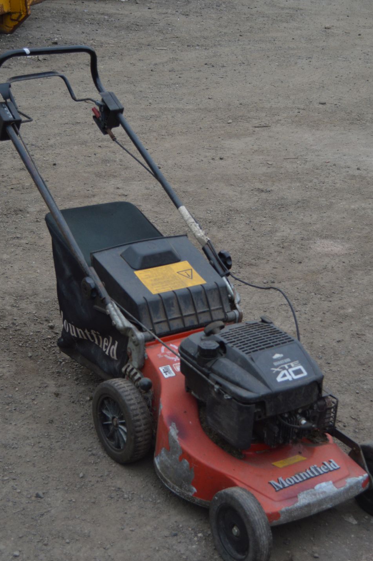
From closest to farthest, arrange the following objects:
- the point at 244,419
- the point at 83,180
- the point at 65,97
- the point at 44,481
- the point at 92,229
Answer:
1. the point at 244,419
2. the point at 44,481
3. the point at 92,229
4. the point at 83,180
5. the point at 65,97

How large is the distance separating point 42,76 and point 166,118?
412cm

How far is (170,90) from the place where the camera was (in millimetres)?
8738

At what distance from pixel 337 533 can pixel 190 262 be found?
4.63 ft

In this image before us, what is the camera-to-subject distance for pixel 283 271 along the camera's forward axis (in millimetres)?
5187

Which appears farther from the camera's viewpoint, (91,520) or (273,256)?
(273,256)

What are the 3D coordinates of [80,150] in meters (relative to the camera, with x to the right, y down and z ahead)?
(-1.00, -1.23, 6.99)

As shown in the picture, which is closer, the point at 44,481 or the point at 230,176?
the point at 44,481

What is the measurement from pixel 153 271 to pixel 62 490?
1.08m

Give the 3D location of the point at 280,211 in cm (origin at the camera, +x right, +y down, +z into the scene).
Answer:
(78, -57, 608)

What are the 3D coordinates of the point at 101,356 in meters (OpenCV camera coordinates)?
(-0.43, 0.38, 3.67)

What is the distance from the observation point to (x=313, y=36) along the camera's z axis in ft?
37.4

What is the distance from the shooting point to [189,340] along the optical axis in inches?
121

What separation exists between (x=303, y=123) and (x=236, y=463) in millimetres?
5728

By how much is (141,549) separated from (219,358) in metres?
0.84

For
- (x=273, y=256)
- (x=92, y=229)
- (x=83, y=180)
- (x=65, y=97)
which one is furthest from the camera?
(x=65, y=97)

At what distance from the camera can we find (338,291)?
499 centimetres

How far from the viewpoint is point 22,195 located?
6.12 m

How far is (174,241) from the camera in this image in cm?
368

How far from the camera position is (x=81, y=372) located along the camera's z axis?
4.14m

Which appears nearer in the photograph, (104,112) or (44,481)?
(44,481)

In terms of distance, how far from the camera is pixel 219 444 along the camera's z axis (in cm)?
302

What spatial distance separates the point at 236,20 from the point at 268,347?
1022cm
